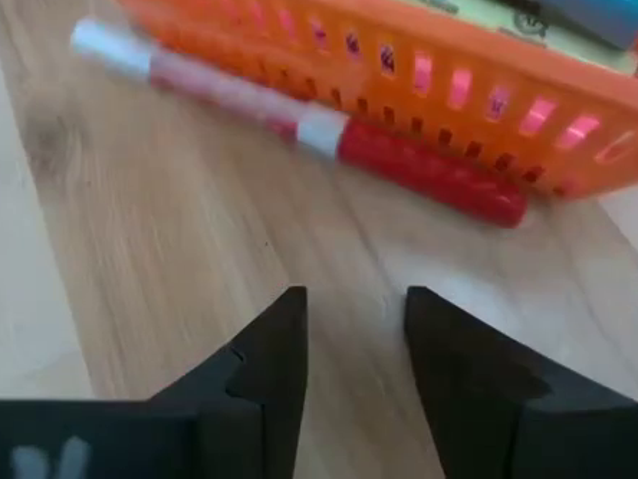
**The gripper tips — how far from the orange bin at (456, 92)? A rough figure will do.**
5 cm

